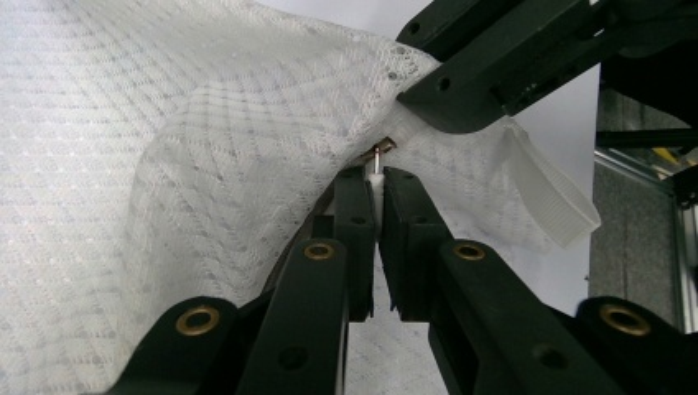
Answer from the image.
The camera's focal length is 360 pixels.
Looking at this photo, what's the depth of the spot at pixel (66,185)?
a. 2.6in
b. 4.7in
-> b.
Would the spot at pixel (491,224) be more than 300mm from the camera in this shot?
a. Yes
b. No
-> b.
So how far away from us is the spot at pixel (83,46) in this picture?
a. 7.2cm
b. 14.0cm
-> b.
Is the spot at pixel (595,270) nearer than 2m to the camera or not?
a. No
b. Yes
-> b.
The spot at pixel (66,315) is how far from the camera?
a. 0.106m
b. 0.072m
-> a.
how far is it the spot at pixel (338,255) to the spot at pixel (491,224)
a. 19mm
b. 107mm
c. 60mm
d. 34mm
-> b.
